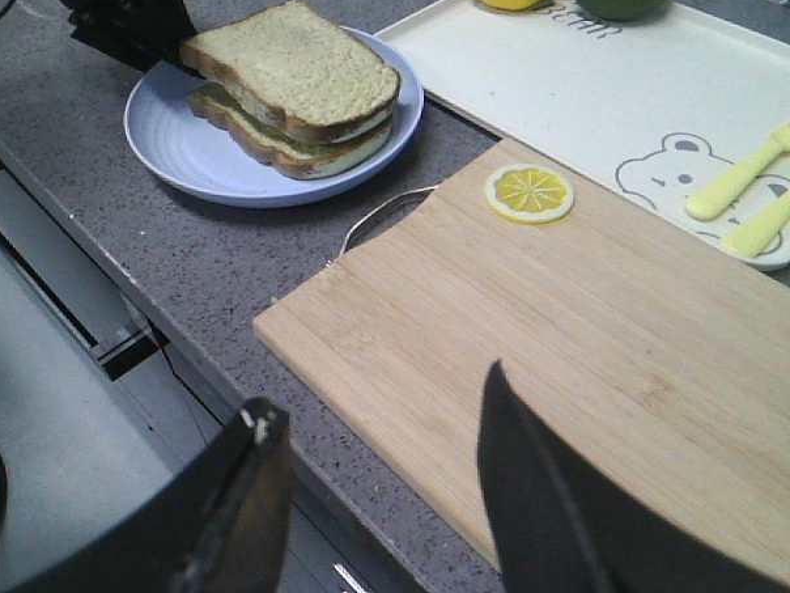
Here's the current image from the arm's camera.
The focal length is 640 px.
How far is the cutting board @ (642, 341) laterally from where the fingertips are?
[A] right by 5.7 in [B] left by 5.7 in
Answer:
A
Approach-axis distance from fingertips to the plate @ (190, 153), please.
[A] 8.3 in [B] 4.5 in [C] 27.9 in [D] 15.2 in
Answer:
D
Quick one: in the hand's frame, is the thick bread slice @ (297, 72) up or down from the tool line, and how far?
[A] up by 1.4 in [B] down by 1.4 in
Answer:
A
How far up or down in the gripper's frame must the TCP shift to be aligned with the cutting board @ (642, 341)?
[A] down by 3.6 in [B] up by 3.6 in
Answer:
A
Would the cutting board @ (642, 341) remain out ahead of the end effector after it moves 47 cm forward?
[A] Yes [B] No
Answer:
B
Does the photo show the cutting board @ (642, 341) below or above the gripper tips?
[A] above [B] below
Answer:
A
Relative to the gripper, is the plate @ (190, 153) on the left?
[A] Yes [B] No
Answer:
A
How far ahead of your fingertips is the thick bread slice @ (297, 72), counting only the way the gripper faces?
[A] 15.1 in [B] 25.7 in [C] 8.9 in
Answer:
A
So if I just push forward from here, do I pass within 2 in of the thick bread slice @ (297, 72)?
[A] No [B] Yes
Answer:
A
